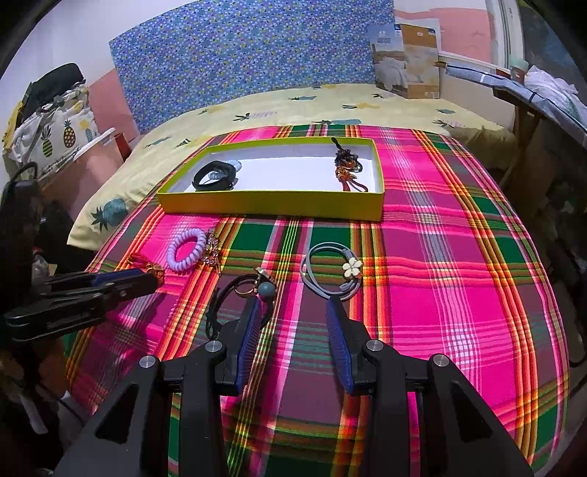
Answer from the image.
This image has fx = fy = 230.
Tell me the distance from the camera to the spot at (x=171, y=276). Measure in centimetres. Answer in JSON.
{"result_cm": 19.8}
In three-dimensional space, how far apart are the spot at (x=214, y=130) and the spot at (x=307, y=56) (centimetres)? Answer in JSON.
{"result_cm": 90.3}
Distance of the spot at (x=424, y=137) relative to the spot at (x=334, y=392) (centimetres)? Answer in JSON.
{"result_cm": 45.4}
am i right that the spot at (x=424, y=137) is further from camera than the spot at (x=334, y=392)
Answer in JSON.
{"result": true}
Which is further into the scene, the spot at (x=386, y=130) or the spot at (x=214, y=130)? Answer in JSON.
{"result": "spot at (x=214, y=130)"}
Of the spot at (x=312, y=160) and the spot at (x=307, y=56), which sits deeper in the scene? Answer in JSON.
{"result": "spot at (x=307, y=56)"}
